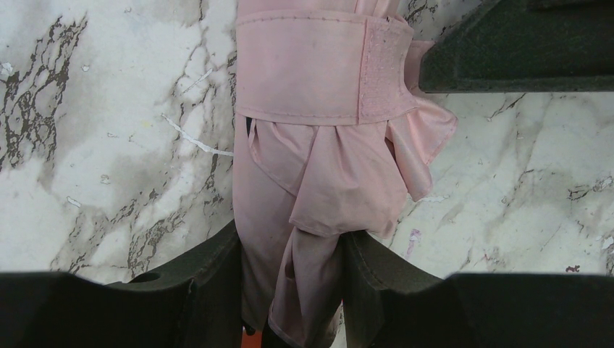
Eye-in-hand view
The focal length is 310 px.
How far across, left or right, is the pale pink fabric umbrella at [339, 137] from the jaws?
Right 1.6 centimetres.

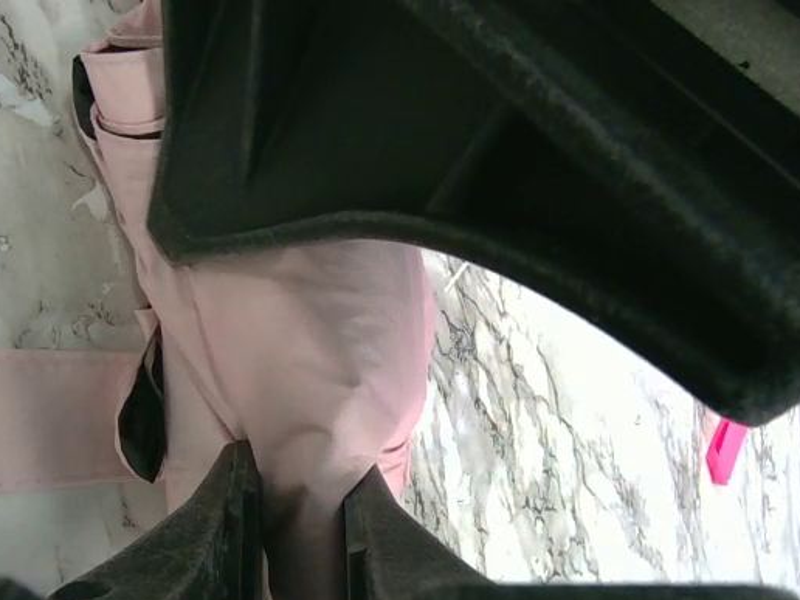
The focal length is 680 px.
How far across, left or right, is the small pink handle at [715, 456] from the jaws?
Right 24.1 centimetres.

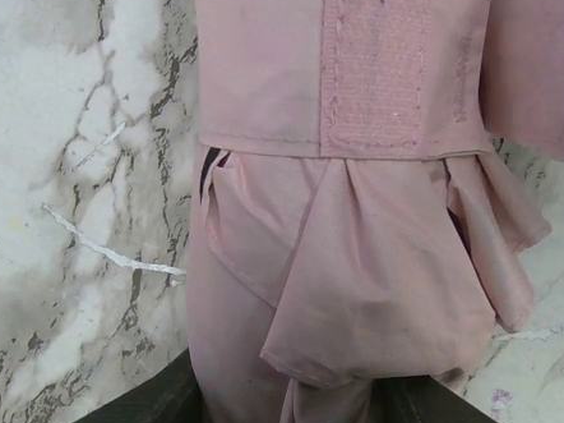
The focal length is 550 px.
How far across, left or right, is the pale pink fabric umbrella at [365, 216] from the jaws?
Right 1.4 centimetres.

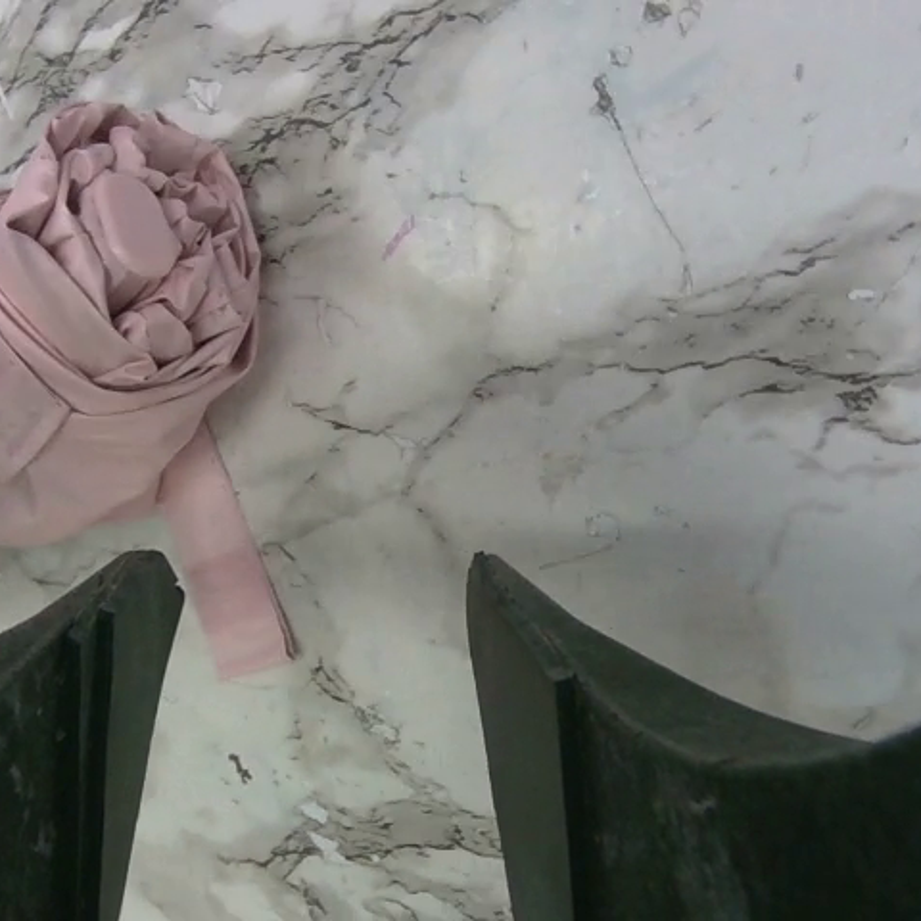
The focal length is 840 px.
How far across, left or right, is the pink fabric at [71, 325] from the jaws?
Left 4.9 centimetres.

